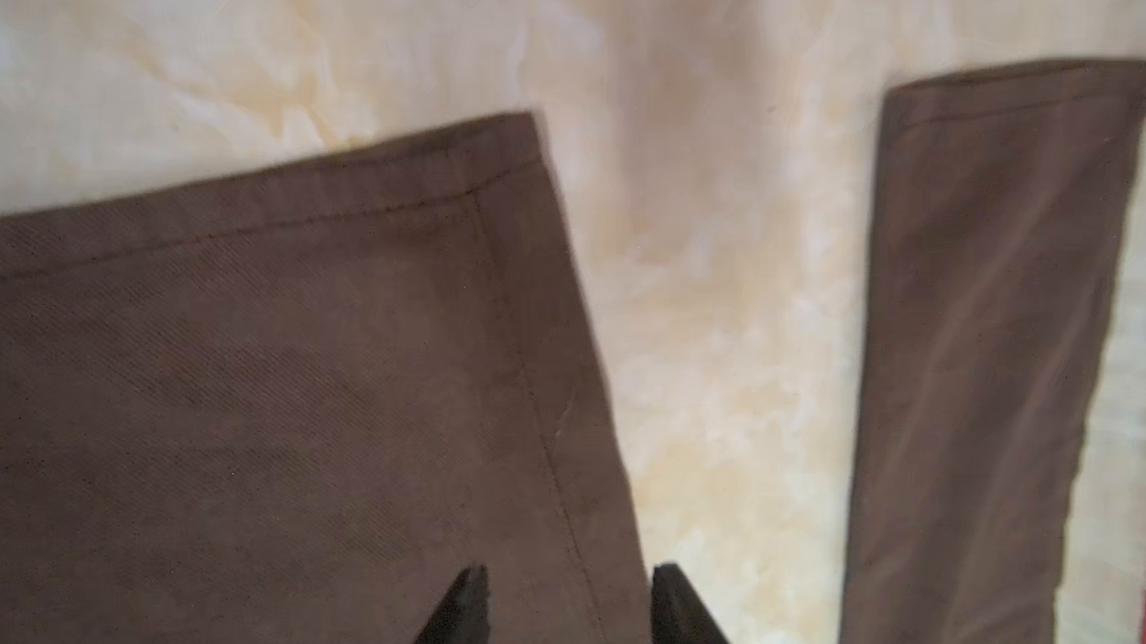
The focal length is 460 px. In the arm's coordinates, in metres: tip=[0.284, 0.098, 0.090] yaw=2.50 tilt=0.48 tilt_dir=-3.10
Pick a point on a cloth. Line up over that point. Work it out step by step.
Cloth: pixel (257, 395)
Spot straight below the gripper: (486, 448)
Offset right in the image ≈ -0.068 m
Offset up in the image ≈ 0.026 m
Image right, in the arm's axes = (cos(yaw), sin(yaw)) = (cos(2.50), sin(2.50)) = (-0.801, 0.598)
Image up, in the arm's axes = (-sin(yaw), cos(yaw)) = (-0.598, -0.801)
Move = offset right × image right + offset up × image up = -0.068 × (-0.801, 0.598) + 0.026 × (-0.598, -0.801) = (0.039, -0.061) m
New position = tip + move = (0.284, 0.098) + (0.039, -0.061) = (0.323, 0.037) m
Distance to move = √(0.039² + (-0.061)²) = 0.072 m
Lined up before the move (within 0.02 m)? 0.072 ≥ 0.02, so no
